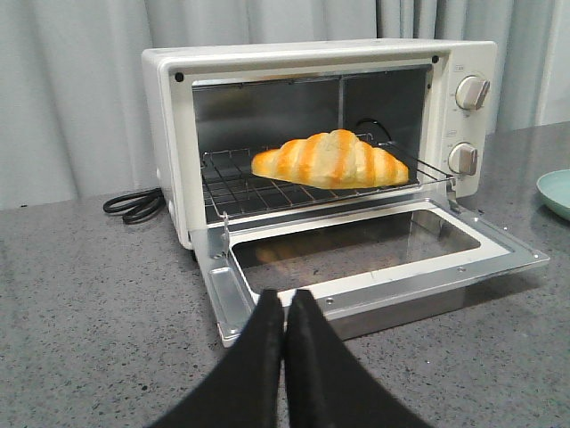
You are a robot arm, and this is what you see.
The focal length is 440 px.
From the camera's point of view, is the cream-white oven at (175, 142) or the spot at pixel (344, 193) farther away?

The spot at pixel (344, 193)

From the camera's point of view, is the spot at pixel (504, 84) or the spot at pixel (420, 386) farther away?

The spot at pixel (504, 84)

From the camera's point of view, is the spot at pixel (468, 390) or the spot at pixel (305, 133) farther away?

The spot at pixel (305, 133)

From the camera's point of view, is the spot at pixel (274, 232) or the spot at pixel (233, 372) farther away?

The spot at pixel (274, 232)

Next, the distance between the spot at pixel (504, 84) and the cream-white oven at (175, 142). Report lengths in centimeters.

77.8 cm

